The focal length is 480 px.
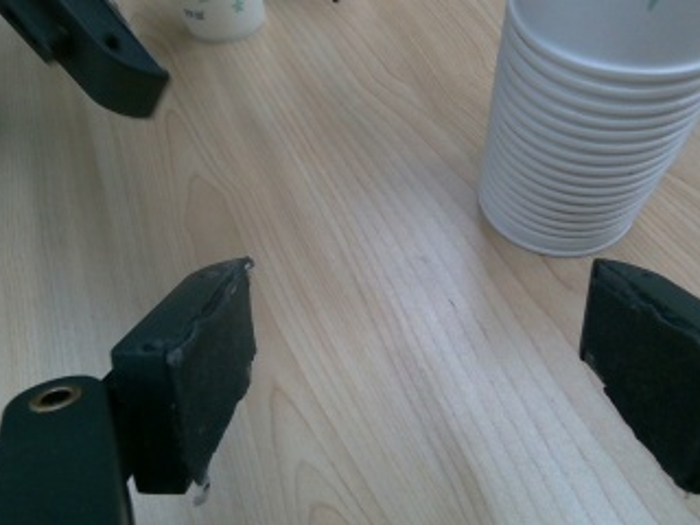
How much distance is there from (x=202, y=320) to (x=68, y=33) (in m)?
0.073

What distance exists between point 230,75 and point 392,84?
0.102 m

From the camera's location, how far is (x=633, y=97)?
0.131 m

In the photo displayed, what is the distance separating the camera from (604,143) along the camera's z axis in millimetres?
148

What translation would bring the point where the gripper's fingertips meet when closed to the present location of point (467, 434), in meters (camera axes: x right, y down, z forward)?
(0.027, 0.057, 0.061)

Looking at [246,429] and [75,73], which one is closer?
[75,73]

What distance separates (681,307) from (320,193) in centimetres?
18.7

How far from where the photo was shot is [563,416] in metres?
0.170

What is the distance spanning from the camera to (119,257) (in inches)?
9.28

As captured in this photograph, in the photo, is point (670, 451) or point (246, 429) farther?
point (246, 429)

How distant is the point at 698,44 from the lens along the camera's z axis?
119 millimetres

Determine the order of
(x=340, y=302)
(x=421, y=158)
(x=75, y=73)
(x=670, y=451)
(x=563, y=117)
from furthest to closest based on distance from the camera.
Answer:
(x=421, y=158) → (x=340, y=302) → (x=563, y=117) → (x=75, y=73) → (x=670, y=451)

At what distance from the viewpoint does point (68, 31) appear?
0.103 metres

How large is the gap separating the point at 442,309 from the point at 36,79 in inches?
11.99

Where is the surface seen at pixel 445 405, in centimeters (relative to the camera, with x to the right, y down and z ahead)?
(3.6, 5.4, 17.9)

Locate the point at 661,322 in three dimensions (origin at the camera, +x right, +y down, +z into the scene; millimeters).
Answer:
(49, 9, 71)

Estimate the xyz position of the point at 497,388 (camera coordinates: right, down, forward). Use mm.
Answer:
(57, 48, 179)

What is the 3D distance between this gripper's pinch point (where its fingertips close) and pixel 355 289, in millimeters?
99

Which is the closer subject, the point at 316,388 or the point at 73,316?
the point at 316,388

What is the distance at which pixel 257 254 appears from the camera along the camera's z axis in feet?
0.743

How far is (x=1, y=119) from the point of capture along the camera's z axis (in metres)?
0.302

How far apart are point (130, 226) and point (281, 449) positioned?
139mm

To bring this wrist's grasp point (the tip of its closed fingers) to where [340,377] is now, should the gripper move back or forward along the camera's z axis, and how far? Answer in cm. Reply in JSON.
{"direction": "forward", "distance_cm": 7.8}

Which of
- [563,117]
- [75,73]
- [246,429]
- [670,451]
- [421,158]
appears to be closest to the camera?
[670,451]

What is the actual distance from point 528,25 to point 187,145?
0.641 ft

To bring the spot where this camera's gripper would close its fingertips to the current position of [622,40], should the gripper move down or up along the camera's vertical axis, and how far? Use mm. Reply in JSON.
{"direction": "up", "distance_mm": 65}

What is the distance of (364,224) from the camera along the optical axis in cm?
22.8
